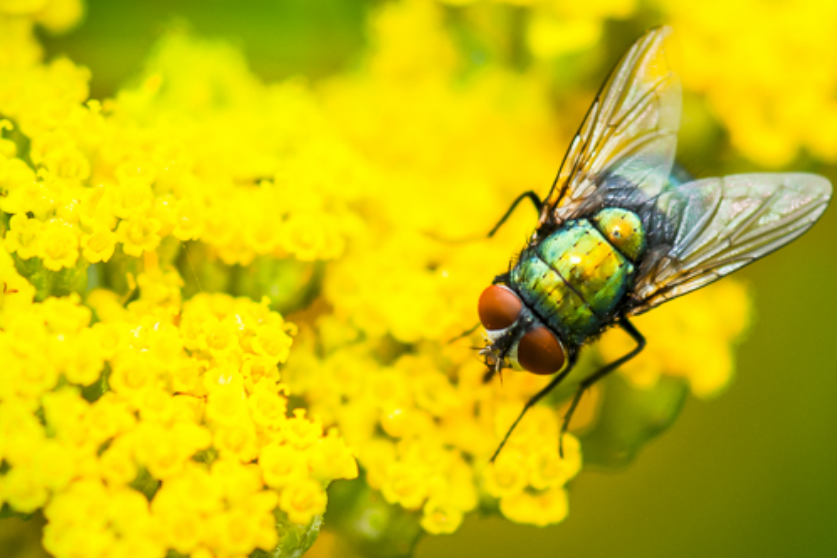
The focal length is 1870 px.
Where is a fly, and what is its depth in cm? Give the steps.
Location: (629, 229)
Edge pixels: (491, 457), (730, 175)
Size in the image = sqrt((730 - 491)**2 + (457 - 175)**2) = 370 px
True size ~ 1.0 cm
Depth = focal length * true size / size in the image = 1870 * 1.0 / 370 = 5.1 cm
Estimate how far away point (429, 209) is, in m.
0.051
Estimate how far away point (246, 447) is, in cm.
4.4
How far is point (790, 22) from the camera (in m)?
0.054
